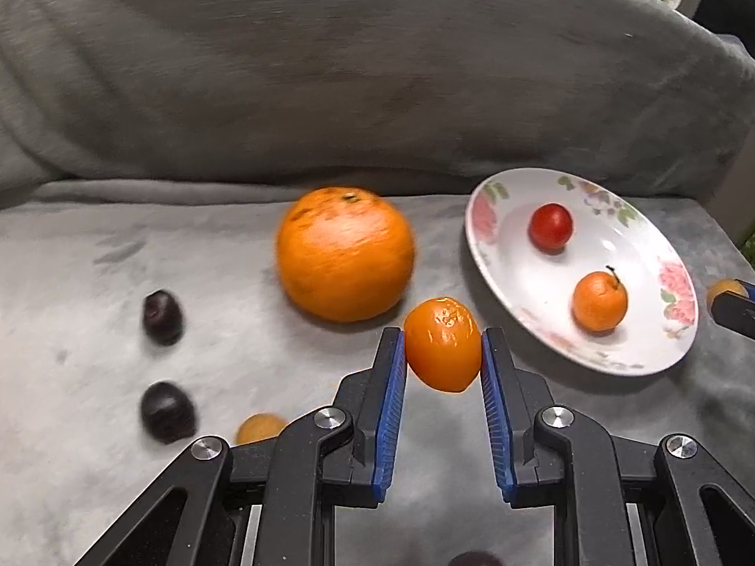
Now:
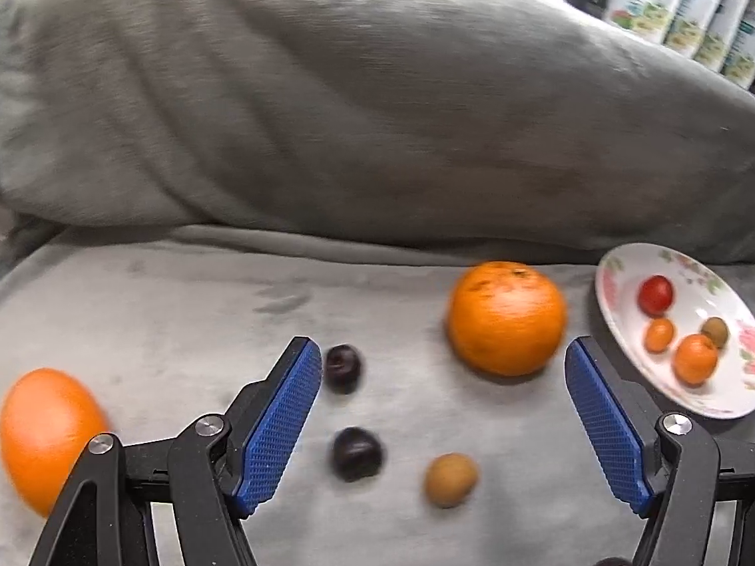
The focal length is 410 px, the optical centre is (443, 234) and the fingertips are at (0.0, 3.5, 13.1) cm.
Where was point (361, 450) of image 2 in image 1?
[163, 406]
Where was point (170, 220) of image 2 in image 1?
[30, 180]
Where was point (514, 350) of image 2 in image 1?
[337, 289]
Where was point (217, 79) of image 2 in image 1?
[48, 28]
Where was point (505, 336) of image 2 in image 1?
[324, 272]
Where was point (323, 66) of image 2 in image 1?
out of view
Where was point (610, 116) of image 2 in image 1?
[467, 12]
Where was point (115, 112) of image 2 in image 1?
out of view
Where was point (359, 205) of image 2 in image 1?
[194, 140]
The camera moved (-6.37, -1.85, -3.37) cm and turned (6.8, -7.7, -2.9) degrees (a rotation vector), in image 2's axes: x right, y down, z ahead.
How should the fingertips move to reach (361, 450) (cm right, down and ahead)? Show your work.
In image 1: (163, 406)
Lens distortion: too large to triangulate
Estimated depth ≈ 16.8 cm
Right of the camera ≈ -3.8 cm
Down from the camera ≈ 10.0 cm
Offset = (right, down, depth) - fingertips = (-3.8, 10.0, 16.8) - (0.0, 3.5, 13.1) = (-3.8, 6.5, 3.7) cm
Between the fingers? no
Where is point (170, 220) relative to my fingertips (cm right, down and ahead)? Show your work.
In image 1: (30, 180)
Lens distortion: too large to triangulate
Estimated depth ≈ 24.4 cm
Right of the camera ≈ -19.4 cm
Down from the camera ≈ -1.0 cm
Offset = (right, down, depth) - fingertips = (-19.4, -1.0, 24.4) - (0.0, 3.5, 13.1) = (-19.4, -4.5, 11.3) cm
Between the fingers? no
